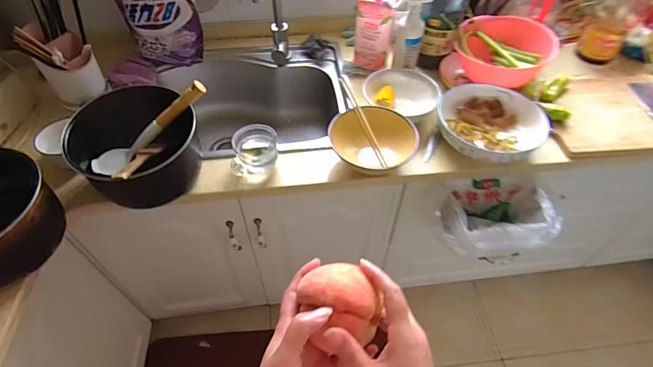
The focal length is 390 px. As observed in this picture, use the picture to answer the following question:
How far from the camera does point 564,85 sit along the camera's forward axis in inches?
36.13

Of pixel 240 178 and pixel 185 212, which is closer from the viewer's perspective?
pixel 240 178

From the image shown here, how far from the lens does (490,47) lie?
36.58 inches

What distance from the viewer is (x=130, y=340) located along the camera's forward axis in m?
1.129

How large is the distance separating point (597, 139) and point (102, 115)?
3.295 ft

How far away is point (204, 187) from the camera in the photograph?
0.801 m

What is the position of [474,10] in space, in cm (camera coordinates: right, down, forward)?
(38.0, -44.4, 100.3)

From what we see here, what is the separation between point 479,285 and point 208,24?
50.46 inches

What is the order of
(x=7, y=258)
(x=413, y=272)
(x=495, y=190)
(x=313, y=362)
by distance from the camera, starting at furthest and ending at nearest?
1. (x=413, y=272)
2. (x=495, y=190)
3. (x=7, y=258)
4. (x=313, y=362)

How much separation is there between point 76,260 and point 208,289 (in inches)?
16.55

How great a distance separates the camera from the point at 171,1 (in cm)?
93.4

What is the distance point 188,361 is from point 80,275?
56.1 cm

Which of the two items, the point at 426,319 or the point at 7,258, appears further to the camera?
the point at 426,319

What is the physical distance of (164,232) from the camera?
3.408 ft

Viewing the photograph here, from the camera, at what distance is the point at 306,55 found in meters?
1.070

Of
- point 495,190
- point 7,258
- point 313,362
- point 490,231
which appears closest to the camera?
point 313,362

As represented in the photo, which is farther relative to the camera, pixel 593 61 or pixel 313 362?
pixel 593 61

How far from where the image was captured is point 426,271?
125.1cm

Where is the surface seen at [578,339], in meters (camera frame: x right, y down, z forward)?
(0.924, 0.574, 1.438)

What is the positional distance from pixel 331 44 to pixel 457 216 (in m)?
0.578

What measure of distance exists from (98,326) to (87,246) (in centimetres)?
24.2

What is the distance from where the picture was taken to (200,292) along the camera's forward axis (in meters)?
1.231

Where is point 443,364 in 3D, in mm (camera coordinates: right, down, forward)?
(372, 577, 1246)
